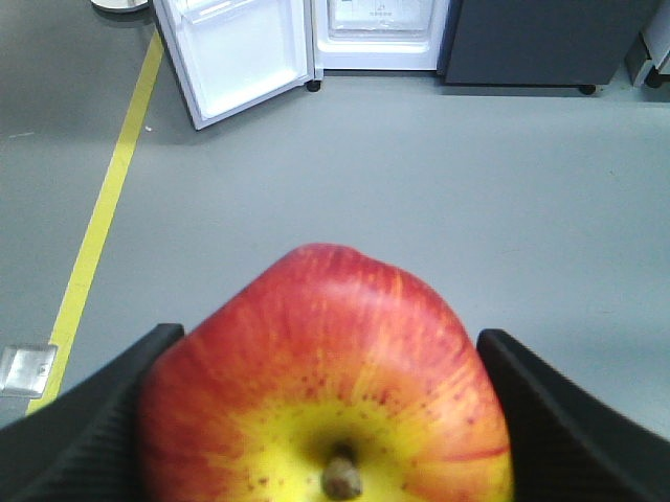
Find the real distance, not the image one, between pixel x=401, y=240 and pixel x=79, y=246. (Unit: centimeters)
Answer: 79.0 cm.
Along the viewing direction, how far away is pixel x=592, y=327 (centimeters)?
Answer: 114.4 cm.
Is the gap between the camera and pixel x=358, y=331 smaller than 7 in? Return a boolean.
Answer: True
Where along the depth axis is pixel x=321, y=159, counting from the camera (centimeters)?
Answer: 140.4 cm.
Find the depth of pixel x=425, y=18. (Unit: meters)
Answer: 1.461 m.
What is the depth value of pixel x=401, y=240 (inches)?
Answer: 49.9 in.
